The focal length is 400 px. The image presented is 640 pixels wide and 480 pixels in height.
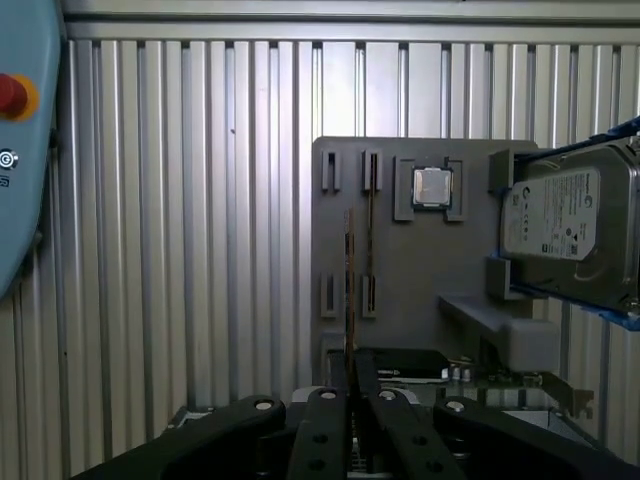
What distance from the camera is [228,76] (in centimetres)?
35.6

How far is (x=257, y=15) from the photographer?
1.158ft

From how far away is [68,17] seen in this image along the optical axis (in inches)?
13.91

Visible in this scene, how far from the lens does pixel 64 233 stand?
1.176 ft

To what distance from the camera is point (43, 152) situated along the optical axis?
32.1 cm

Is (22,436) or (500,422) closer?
(500,422)

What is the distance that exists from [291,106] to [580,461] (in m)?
0.34

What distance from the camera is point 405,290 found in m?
0.36

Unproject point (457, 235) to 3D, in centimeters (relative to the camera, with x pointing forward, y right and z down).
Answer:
(35.8, 12.4, -0.8)

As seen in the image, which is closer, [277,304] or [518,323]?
[518,323]

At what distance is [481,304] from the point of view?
0.35m

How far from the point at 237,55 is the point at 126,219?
0.18 metres

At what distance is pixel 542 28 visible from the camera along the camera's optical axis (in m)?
0.36

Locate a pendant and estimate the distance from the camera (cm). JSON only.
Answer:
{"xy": [19, 131], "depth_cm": 31.5}

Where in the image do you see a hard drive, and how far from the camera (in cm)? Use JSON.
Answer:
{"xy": [566, 224], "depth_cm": 26.7}

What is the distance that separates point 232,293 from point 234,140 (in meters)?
0.14

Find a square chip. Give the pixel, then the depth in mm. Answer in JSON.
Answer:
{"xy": [431, 187], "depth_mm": 344}

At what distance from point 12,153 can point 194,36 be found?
0.18 m

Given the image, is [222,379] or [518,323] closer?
[518,323]

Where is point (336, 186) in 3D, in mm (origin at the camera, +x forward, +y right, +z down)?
(346, 14, -50)

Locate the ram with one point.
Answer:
(348, 290)

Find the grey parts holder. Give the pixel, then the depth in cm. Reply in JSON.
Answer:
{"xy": [400, 270], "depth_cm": 35.9}
